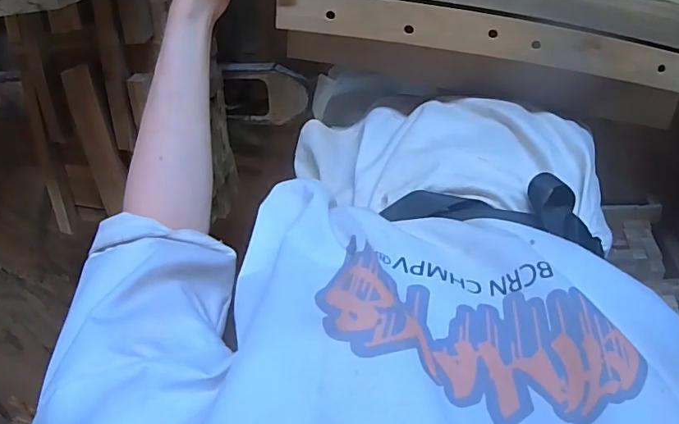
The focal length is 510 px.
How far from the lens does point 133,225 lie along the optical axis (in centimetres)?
35.9

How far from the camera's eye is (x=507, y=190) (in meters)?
0.415

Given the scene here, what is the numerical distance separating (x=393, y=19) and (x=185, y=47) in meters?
0.194

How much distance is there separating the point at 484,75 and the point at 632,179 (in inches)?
48.54

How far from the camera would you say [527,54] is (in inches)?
17.49

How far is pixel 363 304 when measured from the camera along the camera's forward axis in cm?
24.2

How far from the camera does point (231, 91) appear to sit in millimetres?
1386

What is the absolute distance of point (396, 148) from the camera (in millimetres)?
480

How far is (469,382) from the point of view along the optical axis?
0.760 ft

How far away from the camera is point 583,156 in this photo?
1.486ft

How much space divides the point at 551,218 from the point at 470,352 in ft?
0.636

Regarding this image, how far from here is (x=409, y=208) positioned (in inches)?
16.65

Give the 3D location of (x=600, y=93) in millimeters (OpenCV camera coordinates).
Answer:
(283, -121, 486)

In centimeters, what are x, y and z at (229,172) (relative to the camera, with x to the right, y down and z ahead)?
(-29.1, -10.2, 132.2)

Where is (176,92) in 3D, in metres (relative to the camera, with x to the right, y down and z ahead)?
(-0.138, -0.098, 0.404)

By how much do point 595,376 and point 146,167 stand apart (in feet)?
1.157

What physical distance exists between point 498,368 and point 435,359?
0.112ft

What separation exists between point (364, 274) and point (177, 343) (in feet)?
0.388
